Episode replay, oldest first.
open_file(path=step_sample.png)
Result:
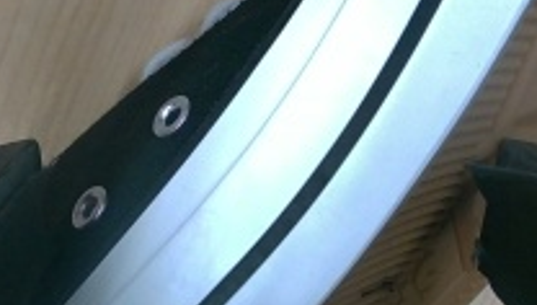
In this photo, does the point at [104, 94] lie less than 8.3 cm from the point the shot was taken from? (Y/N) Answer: N
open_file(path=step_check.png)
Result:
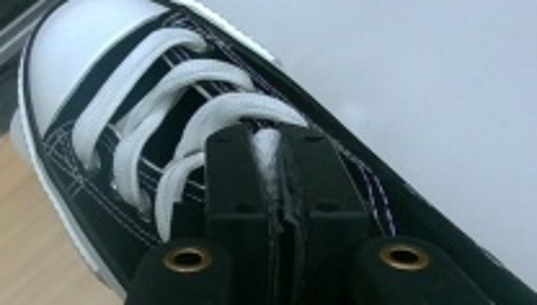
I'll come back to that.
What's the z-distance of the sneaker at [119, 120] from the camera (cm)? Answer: 15.4
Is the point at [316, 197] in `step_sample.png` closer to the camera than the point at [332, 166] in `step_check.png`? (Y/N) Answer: Y
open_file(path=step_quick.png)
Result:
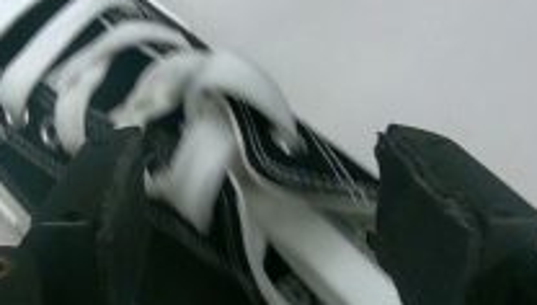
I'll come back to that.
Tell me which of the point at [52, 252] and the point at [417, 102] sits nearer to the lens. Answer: point at [52, 252]
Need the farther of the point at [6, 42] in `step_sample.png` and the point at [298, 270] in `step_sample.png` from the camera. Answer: point at [6, 42] in `step_sample.png`
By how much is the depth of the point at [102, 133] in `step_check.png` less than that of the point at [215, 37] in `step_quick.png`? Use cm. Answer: 7.6
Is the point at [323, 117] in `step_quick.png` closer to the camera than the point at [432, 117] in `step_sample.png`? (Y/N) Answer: N
